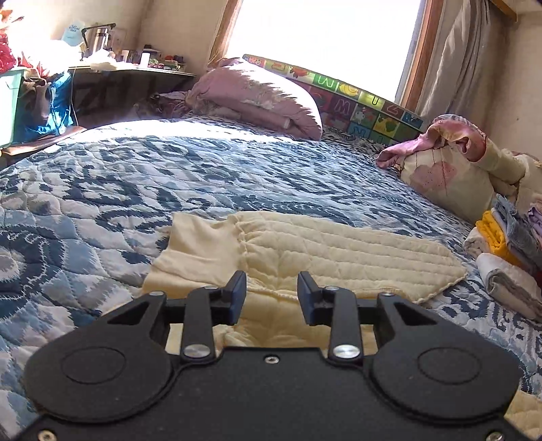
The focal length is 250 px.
The depth of the cluttered desk at (128, 68) is 89.8 centimeters.
Point (204, 113) lies at a distance from the cream quilted garment at (305, 251) of about 114.5 centimeters.
Measured from the camera, the blue patterned bedspread at (135, 176) is 37.7 centimeters away.
Checking point (293, 8) against the cream quilted garment at (305, 251), the farther from the camera turns out to be point (293, 8).
The z-distance from the camera to the colourful alphabet mat at (356, 98) is 155.5 centimeters.
The range from the camera to point (462, 301) is 31.4 centimeters.
Measured point to point, the blue patterned bedspread at (135, 176) and the cluttered desk at (128, 68) are 94.2 centimeters apart.
